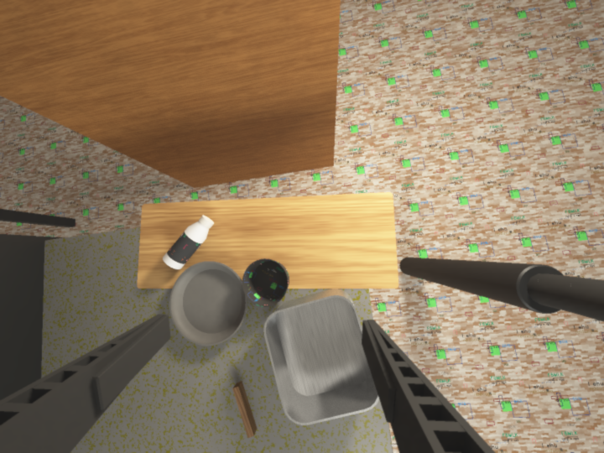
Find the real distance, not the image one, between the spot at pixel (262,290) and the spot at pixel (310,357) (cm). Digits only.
17.0

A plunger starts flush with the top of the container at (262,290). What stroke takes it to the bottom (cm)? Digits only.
4.4

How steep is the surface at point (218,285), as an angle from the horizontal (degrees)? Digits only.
0

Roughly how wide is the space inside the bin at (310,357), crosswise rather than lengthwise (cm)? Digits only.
16.5

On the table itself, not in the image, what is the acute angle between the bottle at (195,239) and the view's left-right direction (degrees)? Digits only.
50

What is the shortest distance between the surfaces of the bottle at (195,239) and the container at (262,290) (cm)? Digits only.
12.6

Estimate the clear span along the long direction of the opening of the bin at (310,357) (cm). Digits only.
18.8

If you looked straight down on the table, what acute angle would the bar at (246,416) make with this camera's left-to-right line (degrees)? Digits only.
68

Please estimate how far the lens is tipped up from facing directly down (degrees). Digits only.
9

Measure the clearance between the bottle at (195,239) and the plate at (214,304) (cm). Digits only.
1.1

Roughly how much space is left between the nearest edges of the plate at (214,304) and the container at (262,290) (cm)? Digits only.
0.7

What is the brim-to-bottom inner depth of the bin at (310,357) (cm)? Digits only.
7.6

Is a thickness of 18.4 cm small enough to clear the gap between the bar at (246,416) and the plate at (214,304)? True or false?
false

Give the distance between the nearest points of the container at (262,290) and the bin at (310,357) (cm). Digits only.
0.9

